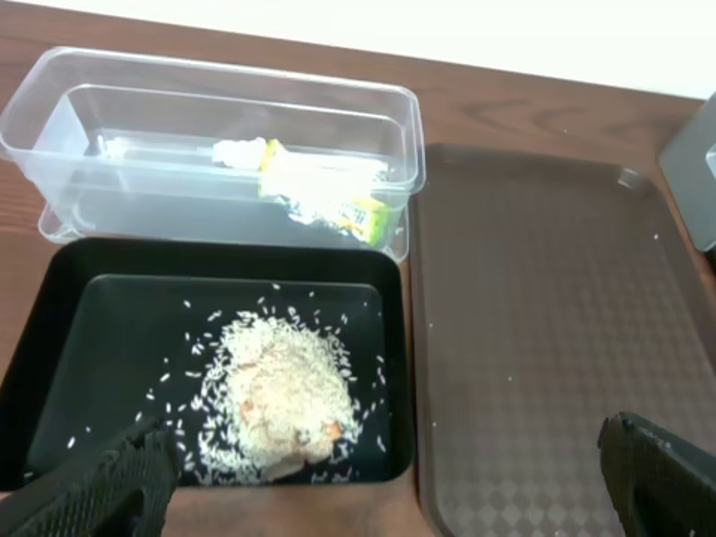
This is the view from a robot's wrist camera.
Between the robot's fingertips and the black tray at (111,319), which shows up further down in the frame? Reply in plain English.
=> The robot's fingertips are further down in the frame.
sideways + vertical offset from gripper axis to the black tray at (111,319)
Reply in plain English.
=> You'd move 22.0 cm left and 13.4 cm down.
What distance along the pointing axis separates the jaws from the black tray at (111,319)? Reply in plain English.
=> The black tray at (111,319) is 25.7 cm ahead.
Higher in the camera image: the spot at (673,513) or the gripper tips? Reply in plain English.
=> The gripper tips are higher in the camera image.
